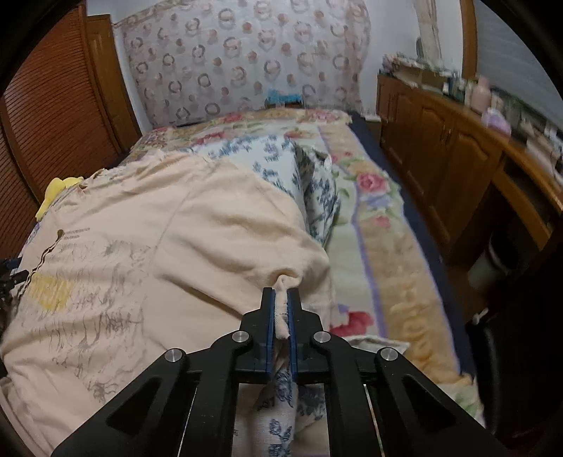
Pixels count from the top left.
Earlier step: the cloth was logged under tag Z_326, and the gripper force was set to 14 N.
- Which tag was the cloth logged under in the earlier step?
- The cloth was logged under tag Z_326.
- how far apart the flowered blanket at (380,224) and the wooden cabinet at (440,140)
Roughly is fine.
- 804 millimeters.
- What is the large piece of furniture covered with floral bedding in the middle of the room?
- A bed
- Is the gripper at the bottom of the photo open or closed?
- The gripper is closed, with its fingers together.
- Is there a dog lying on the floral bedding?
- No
